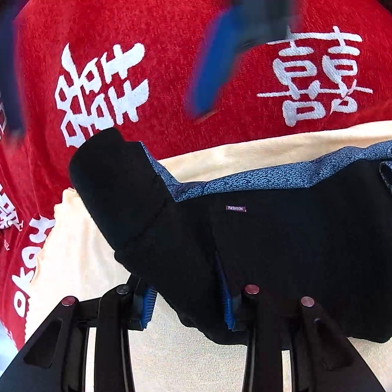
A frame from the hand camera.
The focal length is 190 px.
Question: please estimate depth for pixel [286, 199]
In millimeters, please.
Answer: 200 mm.

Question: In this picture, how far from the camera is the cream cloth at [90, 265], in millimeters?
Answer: 236 mm.

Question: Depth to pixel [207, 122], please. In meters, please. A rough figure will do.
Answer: 0.25 m.

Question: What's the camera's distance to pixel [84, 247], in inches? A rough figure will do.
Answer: 10 in.

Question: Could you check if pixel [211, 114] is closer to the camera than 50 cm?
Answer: Yes.

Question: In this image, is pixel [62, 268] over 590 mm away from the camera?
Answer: No.

